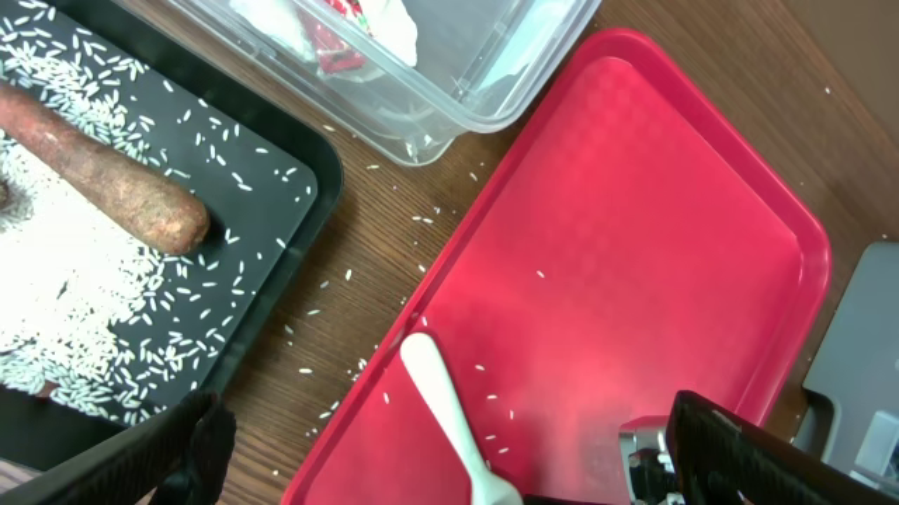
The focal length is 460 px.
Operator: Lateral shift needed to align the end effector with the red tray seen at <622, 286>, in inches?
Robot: The side-to-side move that centers the gripper on the red tray seen at <622, 286> is 4.9 inches to the right.
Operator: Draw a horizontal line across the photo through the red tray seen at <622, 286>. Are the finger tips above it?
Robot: No.
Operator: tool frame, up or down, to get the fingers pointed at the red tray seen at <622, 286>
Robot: For pointing at the red tray seen at <622, 286>, the required vertical shift in the tool frame is down.
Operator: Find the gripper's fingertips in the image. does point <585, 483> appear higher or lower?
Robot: Point <585, 483> is lower in the image.
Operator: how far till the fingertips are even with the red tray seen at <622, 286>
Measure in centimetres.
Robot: The red tray seen at <622, 286> lies ahead of the gripper tips, along the gripper axis, by 21.7 centimetres.
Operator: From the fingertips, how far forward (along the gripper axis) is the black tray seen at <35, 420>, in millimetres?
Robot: The approach-axis offset between the TCP and the black tray seen at <35, 420> is 90 millimetres.
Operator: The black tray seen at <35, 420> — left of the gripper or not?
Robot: yes
